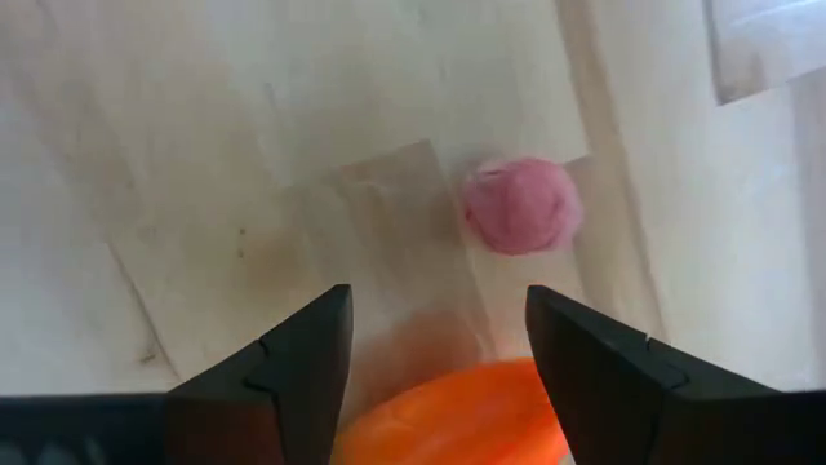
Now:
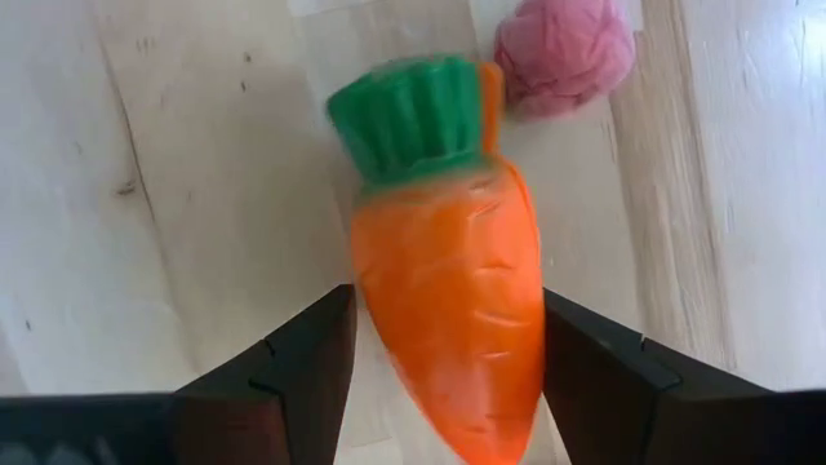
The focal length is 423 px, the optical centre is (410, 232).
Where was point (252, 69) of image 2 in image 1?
[246, 238]
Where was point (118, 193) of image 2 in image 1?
[140, 361]
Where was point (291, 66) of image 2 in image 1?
[282, 231]
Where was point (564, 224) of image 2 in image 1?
hidden
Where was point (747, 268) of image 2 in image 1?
[689, 333]
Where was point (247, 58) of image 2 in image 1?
[241, 231]
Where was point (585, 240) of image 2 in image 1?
hidden
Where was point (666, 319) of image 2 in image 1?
hidden
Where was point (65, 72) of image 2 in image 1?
[74, 266]
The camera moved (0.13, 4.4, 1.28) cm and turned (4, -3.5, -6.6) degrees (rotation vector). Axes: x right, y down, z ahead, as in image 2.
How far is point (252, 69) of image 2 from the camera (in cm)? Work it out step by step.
In image 1: (246, 238)
Lens distortion: small
Without the rotation = (246, 238) rotated by (-4, 3.5, 6.6) degrees = (273, 250)
Shift in y = 250 - 69 = 181 px
Pixels from centre = 250 - 232 = 18 px
Depth = (focal length · move down - pixels from centre · move ahead) / shift = (423 · 4.4 - 18 · 1.28) / 181 = (1861.2 - 23.04) / 181 = 1838.16 / 181 = 10.2 cm
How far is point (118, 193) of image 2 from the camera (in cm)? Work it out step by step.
In image 1: (140, 361)
Lens distortion: small
Without the rotation = (140, 361) rotated by (-4, 3.5, 6.6) degrees = (156, 358)
Shift in y = 358 - 193 = 165 px
Pixels from centre = 358 - 232 = 126 px
Depth = (focal length · move down - pixels from centre · move ahead) / shift = (423 · 4.4 - 126 · 1.28) / 165 = (1861.2 - 161.28) / 165 = 1699.92 / 165 = 10.3 cm
